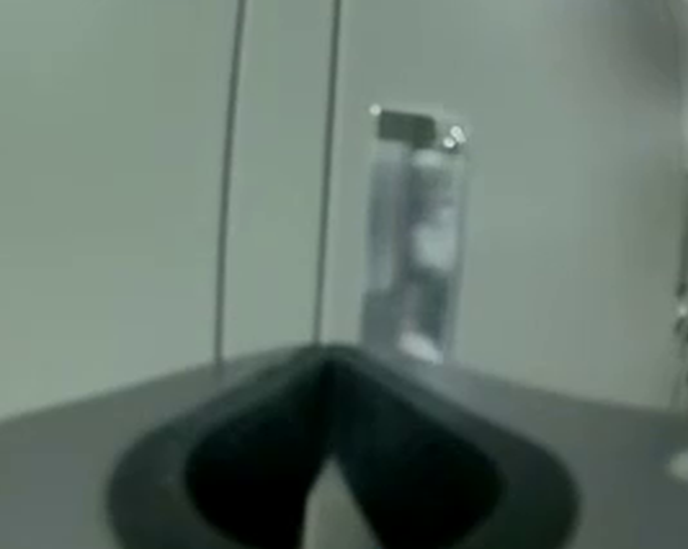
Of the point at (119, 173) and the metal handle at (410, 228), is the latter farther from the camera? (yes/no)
Yes

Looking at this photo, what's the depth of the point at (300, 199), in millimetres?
116 millimetres

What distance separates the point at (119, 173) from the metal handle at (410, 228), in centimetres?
9.5 centimetres

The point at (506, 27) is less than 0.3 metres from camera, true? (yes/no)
Yes

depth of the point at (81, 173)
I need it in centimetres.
8.7 centimetres

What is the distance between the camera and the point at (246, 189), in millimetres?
108 millimetres

